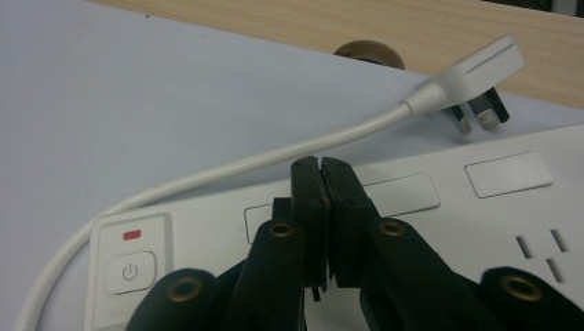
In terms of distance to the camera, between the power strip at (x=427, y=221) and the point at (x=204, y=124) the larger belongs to the point at (x=204, y=124).
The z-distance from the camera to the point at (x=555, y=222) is 10.7 cm.
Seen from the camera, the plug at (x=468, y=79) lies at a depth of 12.2 cm.
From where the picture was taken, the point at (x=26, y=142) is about 16.6 cm away.
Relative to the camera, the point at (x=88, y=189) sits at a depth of 15.2 cm.
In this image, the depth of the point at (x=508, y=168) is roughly 11.5 cm.
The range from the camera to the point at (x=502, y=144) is 12.0 cm.
